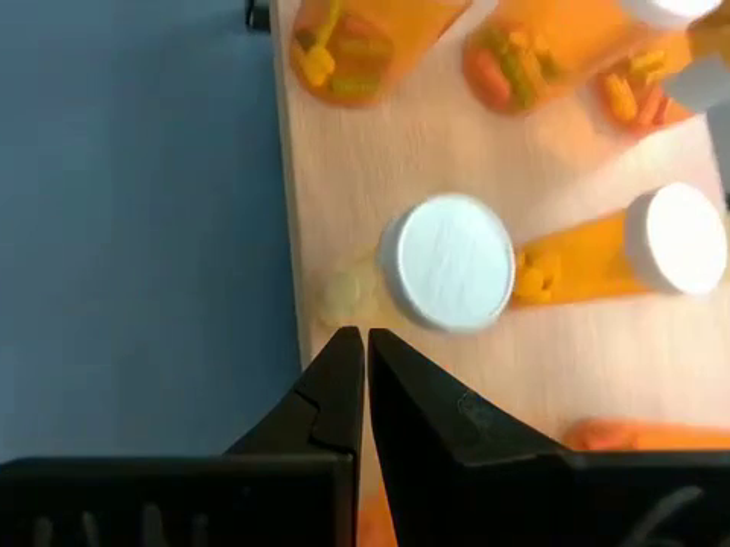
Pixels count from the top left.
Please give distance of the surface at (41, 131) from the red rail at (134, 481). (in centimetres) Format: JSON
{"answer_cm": null}

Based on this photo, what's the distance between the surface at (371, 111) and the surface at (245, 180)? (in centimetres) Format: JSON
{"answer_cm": 5.8}

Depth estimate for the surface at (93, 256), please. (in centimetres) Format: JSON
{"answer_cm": 16.7}

